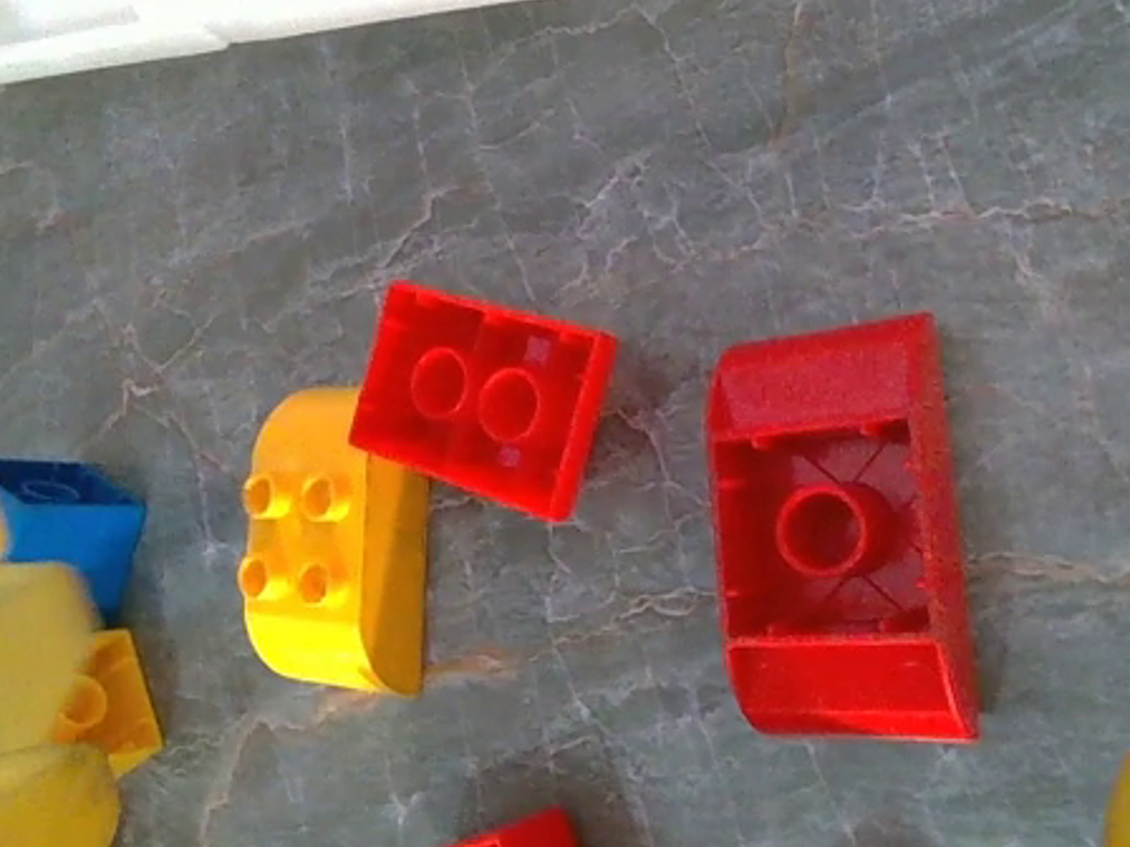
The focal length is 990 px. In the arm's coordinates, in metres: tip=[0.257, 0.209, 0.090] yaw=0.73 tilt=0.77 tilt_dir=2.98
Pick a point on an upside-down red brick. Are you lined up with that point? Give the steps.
Upside-down red brick: at (841, 533)
Spot straight below the gripper: (815, 710)
Offset right in the picture ≈ 0.004 m
Offset up in the picture ≈ 0.024 m
Picture right, in the arm's axes = (cos(yaw), sin(yaw)) = (cos(0.73), sin(0.73)) = (0.745, 0.667)
Picture up, in the arm's axes = (-sin(yaw), cos(yaw)) = (-0.667, 0.745)
Move = offset right × picture right + offset up × picture up = 0.004 × (0.745, 0.667) + 0.024 × (-0.667, 0.745) = (-0.013, 0.021) m
Target = tip + move = (0.257, 0.209) + (-0.013, 0.021) = (0.244, 0.230) m
Length of the move = √((-0.013)² + 0.021²) = 0.025 m
Lined up (within 0.02 m)? 0.025 ≥ 0.02, so no
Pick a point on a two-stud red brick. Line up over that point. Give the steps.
Two-stud red brick: at (477, 399)
Spot straight below the gripper: (815, 710)
Offset right in the picture ≈ -0.058 m
Offset up in the picture ≈ 0.048 m
Picture right, in the arm's axes = (cos(yaw), sin(yaw)) = (cos(0.73), sin(0.73)) = (0.745, 0.667)
Picture up, in the arm's axes = (-sin(yaw), cos(yaw)) = (-0.667, 0.745)
Move = offset right × picture right + offset up × picture up = -0.058 × (0.745, 0.667) + 0.048 × (-0.667, 0.745) = (-0.075, -0.003) m
Target = tip + move = (0.257, 0.209) + (-0.075, -0.003) = (0.182, 0.206) m
Length of the move = √((-0.075)² + (-0.003)²) = 0.075 m
Lined up already (within 0.02 m)? 0.075 ≥ 0.02, so no
